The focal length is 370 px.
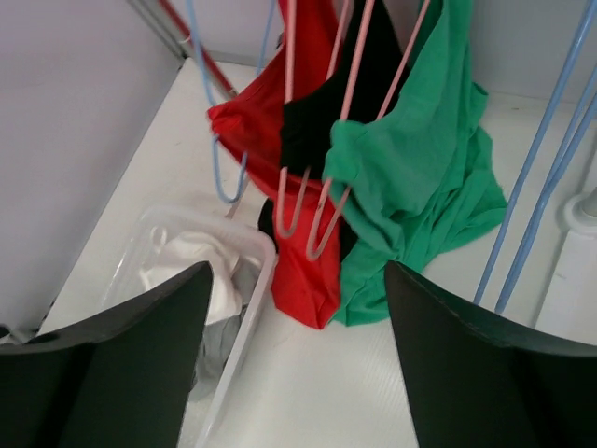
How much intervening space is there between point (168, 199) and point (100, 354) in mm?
706

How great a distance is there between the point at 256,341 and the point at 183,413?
477 millimetres

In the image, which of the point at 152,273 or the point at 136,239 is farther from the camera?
the point at 136,239

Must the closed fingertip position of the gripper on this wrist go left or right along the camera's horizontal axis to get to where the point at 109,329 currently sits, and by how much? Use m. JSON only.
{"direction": "left", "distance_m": 0.042}

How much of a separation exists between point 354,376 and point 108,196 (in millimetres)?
665

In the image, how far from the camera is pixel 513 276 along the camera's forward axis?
487 millimetres

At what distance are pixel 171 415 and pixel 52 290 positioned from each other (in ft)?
2.854

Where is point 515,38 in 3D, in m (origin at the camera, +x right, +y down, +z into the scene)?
(0.291, -0.256, 0.485)

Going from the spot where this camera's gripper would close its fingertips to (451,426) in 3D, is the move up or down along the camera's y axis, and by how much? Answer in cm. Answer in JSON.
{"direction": "down", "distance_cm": 3.0}

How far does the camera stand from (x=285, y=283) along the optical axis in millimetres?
566

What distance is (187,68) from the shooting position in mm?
842

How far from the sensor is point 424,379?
4.12 inches

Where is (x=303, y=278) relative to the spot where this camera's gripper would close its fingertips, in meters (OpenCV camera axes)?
(0.007, 0.056, 0.386)

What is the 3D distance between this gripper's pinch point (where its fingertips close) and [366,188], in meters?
0.152

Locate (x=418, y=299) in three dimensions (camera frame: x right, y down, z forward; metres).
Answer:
(0.036, 0.021, 0.110)

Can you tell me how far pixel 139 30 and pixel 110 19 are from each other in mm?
68

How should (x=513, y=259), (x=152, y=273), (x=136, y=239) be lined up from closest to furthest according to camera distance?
(x=513, y=259) → (x=152, y=273) → (x=136, y=239)

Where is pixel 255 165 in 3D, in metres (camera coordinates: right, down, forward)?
(-0.045, -0.064, 0.369)

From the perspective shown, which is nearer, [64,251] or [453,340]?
[453,340]

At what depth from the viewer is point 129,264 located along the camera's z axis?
0.594m

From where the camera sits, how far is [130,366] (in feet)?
0.265

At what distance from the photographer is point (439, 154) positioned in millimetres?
436

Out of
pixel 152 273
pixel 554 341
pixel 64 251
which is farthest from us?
pixel 64 251

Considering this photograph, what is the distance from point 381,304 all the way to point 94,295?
0.566 metres

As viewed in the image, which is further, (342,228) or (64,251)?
(64,251)

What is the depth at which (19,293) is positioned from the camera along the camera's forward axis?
29.39 inches

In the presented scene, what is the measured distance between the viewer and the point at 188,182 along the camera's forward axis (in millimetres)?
728
